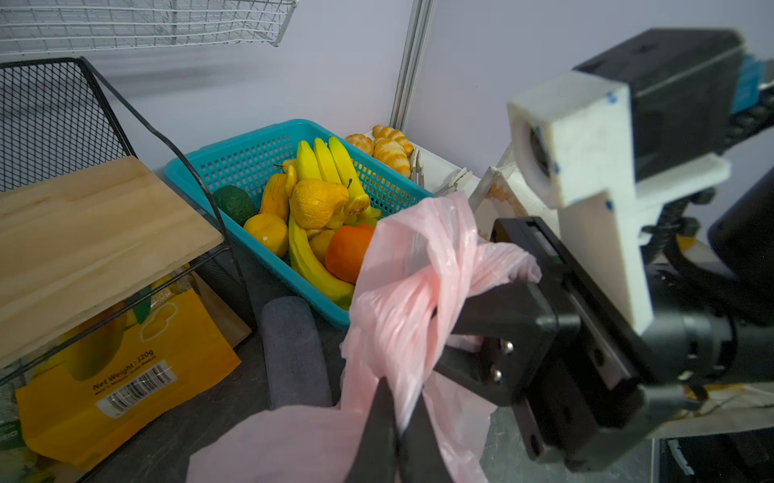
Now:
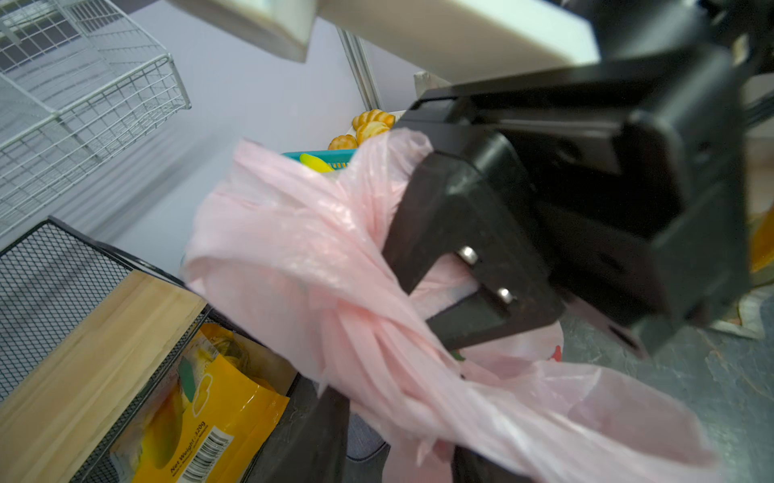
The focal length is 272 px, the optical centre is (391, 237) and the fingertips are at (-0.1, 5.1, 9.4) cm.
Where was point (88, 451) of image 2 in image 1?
[50, 337]
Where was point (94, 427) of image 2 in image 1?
[65, 316]
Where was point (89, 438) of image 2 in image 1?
[56, 326]
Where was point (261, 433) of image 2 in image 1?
[200, 385]
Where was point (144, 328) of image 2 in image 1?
[142, 232]
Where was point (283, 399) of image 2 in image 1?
[236, 360]
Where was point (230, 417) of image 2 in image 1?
[182, 358]
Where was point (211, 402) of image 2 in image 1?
[168, 334]
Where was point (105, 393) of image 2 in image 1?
[83, 281]
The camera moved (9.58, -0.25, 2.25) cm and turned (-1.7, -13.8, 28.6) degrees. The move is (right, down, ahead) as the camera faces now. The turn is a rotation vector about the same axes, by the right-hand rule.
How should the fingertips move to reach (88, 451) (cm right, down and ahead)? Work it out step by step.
Match in image 1: (50, 337)
Lens distortion: small
Corrected for the turn = (50, 337) rotated by (1.7, 13.8, -28.6) degrees = (246, 416)
Shift in x = 246 - 88 = 158 px
Pixels from centre = 246 - 391 = -145 px
Depth = (focal length * move right - pixels from centre * move ahead) / shift = (272 * 9.58 - (-145) * 2.25) / 158 = (2605.76 - (-326.25)) / 158 = 2932.01 / 158 = 18.6 cm
Right of the camera ≈ -20.8 cm
Down from the camera ≈ 13.7 cm
From the fingertips = (right, down, depth) - fingertips = (-20.8, 13.7, 18.6) - (-0.1, 5.1, 9.4) = (-20.7, 8.6, 9.2) cm
If I closed now, would that point be between the fingertips? no
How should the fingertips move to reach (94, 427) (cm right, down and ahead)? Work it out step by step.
Match in image 1: (65, 316)
Lens distortion: small
Corrected for the turn = (65, 316) rotated by (1.7, 13.8, -28.6) degrees = (247, 397)
Shift in x = 247 - 94 = 153 px
Pixels from centre = 247 - 391 = -144 px
Depth = (focal length * move right - pixels from centre * move ahead) / shift = (272 * 9.58 - (-144) * 2.25) / 153 = (2605.76 - (-324)) / 153 = 2929.76 / 153 = 19.1 cm
Right of the camera ≈ -21.0 cm
Down from the camera ≈ 12.5 cm
From the fingertips = (right, down, depth) - fingertips = (-21.0, 12.5, 19.1) - (-0.1, 5.1, 9.4) = (-20.9, 7.4, 9.7) cm
If I closed now, would that point be between the fingertips? no
